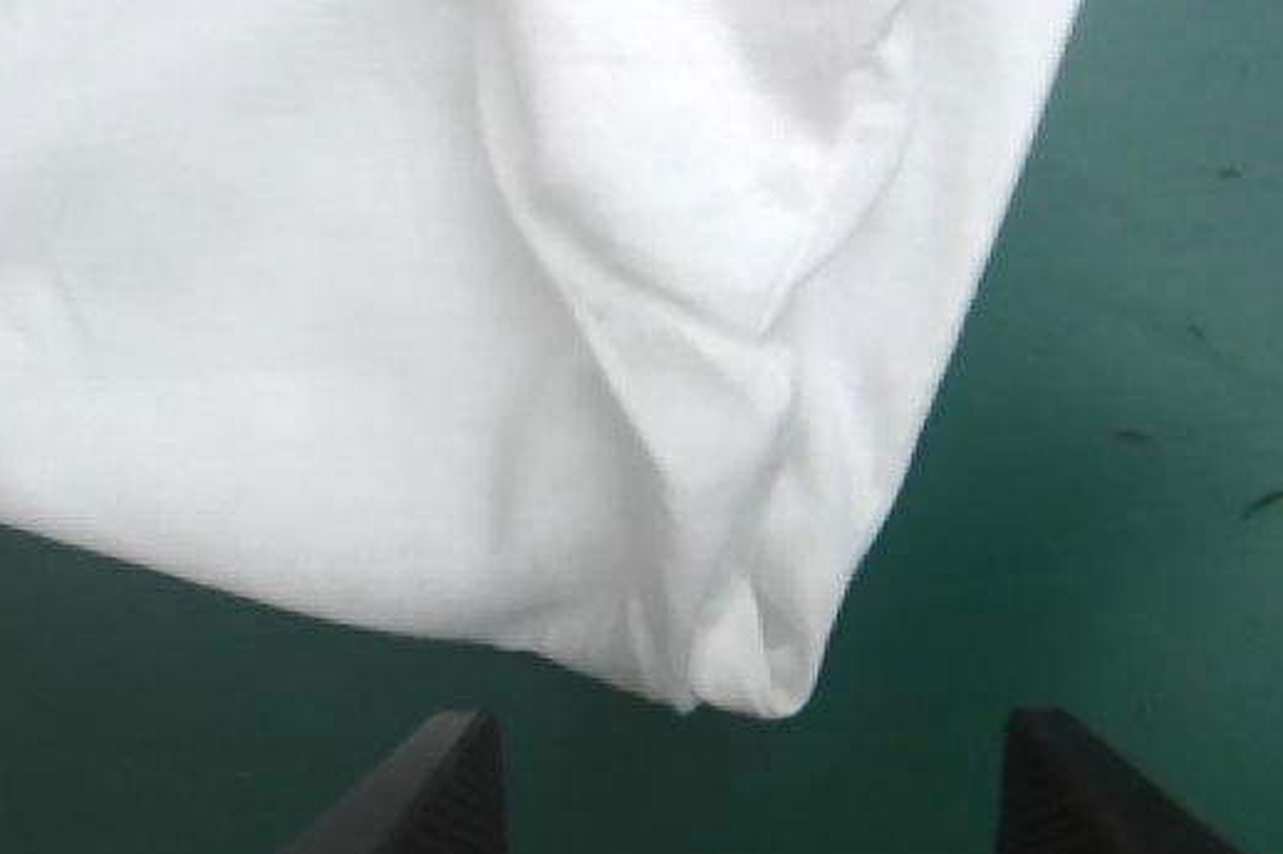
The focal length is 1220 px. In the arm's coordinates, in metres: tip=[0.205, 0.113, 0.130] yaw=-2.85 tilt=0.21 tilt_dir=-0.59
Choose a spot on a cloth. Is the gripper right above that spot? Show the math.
Cloth: at (496, 293)
Spot straight below the gripper: (783, 644)
Error right in the picture ≈ -0.040 m
Error up in the picture ≈ 0.048 m
Picture right, in the arm's axes = (cos(yaw), sin(yaw)) = (cos(-2.85), sin(-2.85)) = (-0.958, -0.287)
Picture up, in the arm's axes = (-sin(yaw), cos(yaw)) = (0.287, -0.958)
Move = error right × picture right + error up × picture up = -0.040 × (-0.958, -0.287) + 0.048 × (0.287, -0.958) = (0.052, -0.035) m
Target = tip + move = (0.205, 0.113) + (0.052, -0.035) = (0.257, 0.078) m
Distance to move = √(0.052² + (-0.035)²) = 0.063 m
Lined up (within 0.02 m)? 0.063 ≥ 0.02, so no
